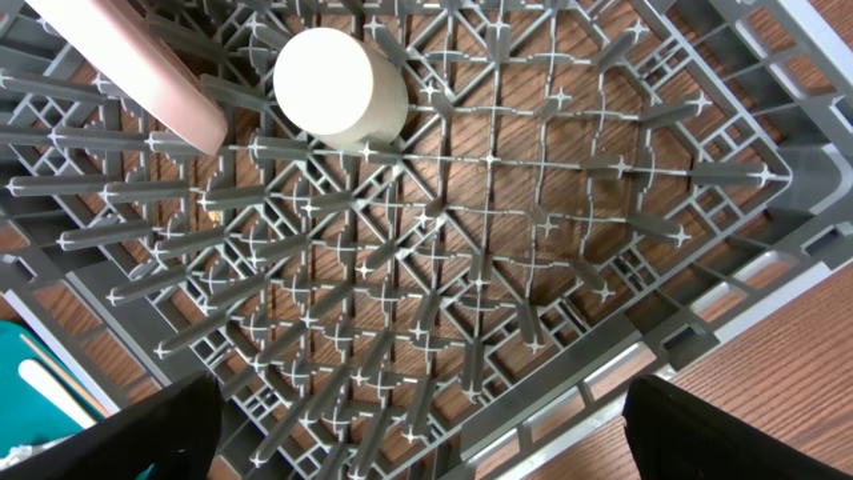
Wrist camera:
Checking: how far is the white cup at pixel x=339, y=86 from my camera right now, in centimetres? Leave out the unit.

23.8

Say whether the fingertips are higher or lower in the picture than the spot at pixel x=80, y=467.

higher

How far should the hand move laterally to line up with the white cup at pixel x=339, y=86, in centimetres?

4.7 to the left

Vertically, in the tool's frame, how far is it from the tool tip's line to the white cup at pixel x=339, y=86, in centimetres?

4.9 up

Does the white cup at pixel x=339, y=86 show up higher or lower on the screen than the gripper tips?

higher

